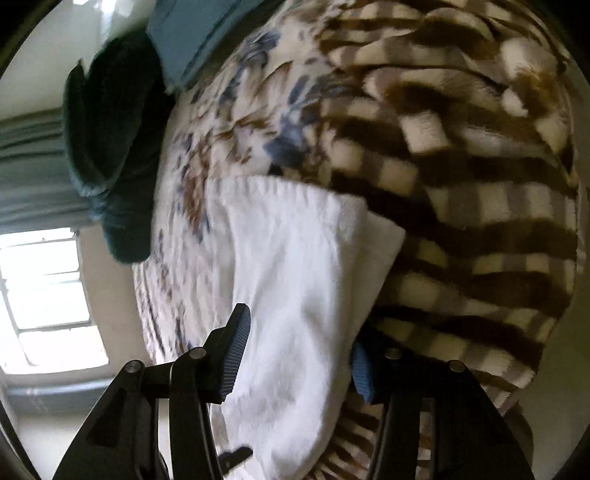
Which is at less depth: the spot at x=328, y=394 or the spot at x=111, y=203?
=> the spot at x=328, y=394
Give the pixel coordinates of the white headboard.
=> white headboard not found
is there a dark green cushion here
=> yes
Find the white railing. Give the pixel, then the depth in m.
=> not in this picture
